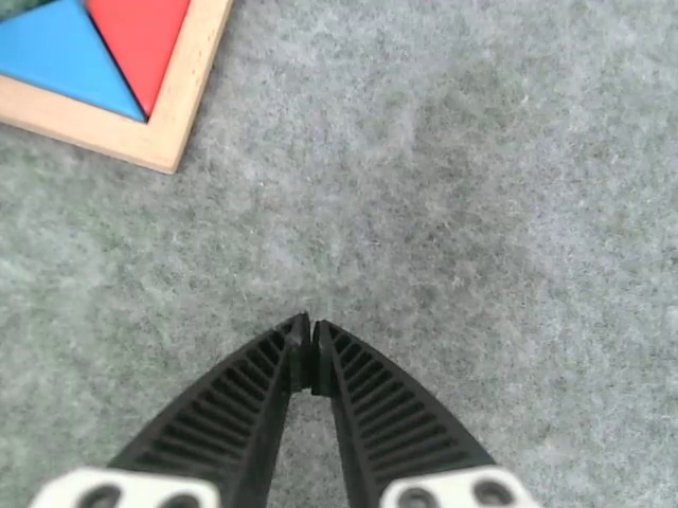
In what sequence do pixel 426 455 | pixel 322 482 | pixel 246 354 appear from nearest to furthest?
pixel 426 455 < pixel 246 354 < pixel 322 482

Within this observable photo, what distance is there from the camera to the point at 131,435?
12.5cm

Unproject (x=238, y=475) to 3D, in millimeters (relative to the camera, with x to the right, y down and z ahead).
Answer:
(-18, 35, 77)

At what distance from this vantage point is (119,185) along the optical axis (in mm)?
129

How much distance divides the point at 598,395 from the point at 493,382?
0.041 m

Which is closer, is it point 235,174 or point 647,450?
point 235,174

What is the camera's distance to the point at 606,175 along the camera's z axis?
0.174 meters

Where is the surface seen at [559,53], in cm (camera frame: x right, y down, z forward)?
(7.5, -7.2, 17.2)

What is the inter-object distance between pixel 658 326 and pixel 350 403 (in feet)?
0.450

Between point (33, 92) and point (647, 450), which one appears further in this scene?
point (647, 450)

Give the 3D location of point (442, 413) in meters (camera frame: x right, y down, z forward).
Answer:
(0.018, 0.031, 0.092)

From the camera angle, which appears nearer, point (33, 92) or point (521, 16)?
point (33, 92)

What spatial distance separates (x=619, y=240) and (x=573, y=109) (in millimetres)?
50

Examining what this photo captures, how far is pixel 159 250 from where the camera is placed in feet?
0.428

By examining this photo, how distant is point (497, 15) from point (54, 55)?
0.137 meters

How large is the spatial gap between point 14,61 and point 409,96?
109 millimetres

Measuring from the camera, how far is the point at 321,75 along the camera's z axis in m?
0.148

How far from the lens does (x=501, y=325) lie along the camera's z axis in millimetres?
158

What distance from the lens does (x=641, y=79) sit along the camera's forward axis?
0.596 feet

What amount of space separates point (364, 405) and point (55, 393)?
3.19 inches

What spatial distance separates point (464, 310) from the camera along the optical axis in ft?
0.507

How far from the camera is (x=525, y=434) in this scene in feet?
0.515

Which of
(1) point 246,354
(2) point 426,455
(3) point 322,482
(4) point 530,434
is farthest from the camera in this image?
(4) point 530,434
